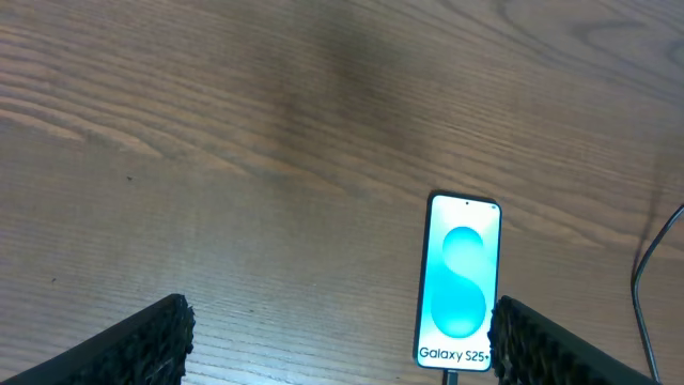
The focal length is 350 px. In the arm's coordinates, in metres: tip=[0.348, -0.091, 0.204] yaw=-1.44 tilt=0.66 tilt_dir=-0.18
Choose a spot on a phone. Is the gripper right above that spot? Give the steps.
Phone: at (460, 271)
Going straight down, the gripper lands at: (286, 271)
Error right in the image ≈ 0.159 m
Error up in the image ≈ -0.001 m
Image right, in the arm's axes = (cos(yaw), sin(yaw)) = (cos(-1.44), sin(-1.44)) = (0.130, -0.991)
Image up, in the arm's axes = (-sin(yaw), cos(yaw)) = (0.991, 0.130)
Move = error right × image right + error up × image up = 0.159 × (0.130, -0.991) + (-0.001) × (0.991, 0.130) = (0.020, -0.158) m
Goal = tip + move = (0.348, -0.091) + (0.020, -0.158) = (0.368, -0.249) m
Distance to move = √(0.020² + (-0.158)²) = 0.159 m
Lined up (within 0.02 m)? 0.159 ≥ 0.02, so no
